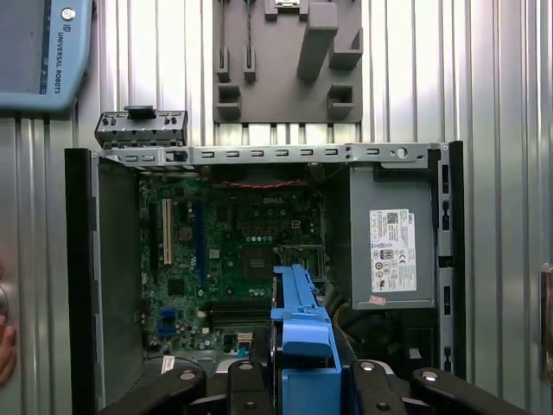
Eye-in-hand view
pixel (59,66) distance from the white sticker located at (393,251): 0.469 m
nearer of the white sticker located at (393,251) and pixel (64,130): The white sticker located at (393,251)
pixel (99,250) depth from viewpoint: 0.311 m
